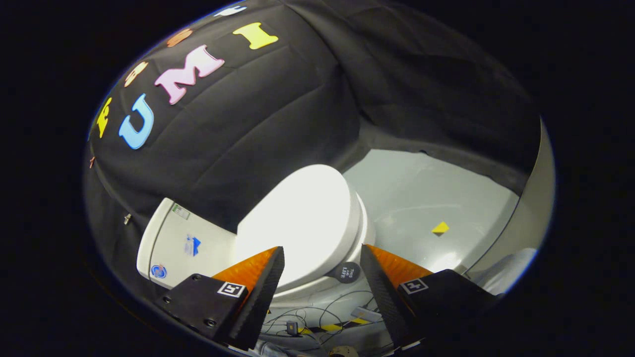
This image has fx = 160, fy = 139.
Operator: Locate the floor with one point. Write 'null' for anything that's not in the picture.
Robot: [436, 198]
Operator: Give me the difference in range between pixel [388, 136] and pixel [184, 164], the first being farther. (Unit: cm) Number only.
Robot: 22.5
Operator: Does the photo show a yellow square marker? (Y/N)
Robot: Y
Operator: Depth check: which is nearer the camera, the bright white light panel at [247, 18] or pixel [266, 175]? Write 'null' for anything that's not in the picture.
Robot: null
